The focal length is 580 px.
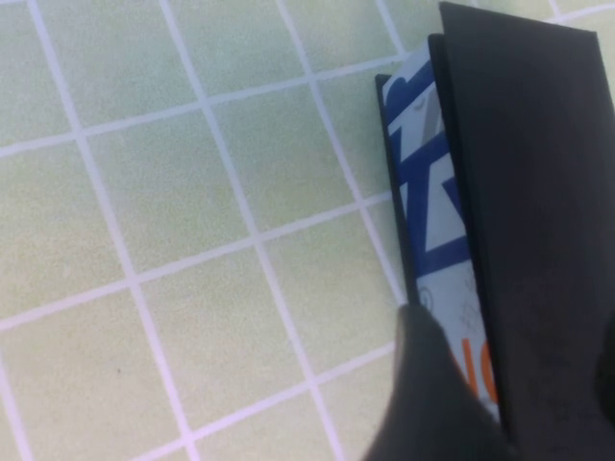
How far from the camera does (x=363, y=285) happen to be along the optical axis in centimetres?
18.7

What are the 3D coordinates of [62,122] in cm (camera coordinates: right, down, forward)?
(-7.2, -3.6, 17.5)

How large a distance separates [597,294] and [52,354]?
5.50 inches

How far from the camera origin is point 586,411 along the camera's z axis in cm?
13.2

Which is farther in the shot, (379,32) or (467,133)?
(379,32)

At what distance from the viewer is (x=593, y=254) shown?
0.14 m

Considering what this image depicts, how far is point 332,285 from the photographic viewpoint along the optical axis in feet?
0.61

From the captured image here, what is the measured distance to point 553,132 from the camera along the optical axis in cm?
15.1

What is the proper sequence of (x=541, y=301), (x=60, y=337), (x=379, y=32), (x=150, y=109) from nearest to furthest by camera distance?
(x=541, y=301), (x=60, y=337), (x=150, y=109), (x=379, y=32)

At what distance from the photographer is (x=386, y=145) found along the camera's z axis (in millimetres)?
199

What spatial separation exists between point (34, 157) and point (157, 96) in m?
0.04

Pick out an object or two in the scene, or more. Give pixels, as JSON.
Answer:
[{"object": "glasses case", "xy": [538, 230]}]

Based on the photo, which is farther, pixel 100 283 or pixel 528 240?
pixel 100 283

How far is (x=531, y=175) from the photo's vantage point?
147 mm

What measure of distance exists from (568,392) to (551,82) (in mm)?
80

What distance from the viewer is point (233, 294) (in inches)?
6.90

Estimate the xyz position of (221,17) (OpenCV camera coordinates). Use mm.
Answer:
(-29, -77, 200)

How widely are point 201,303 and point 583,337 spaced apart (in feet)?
0.33
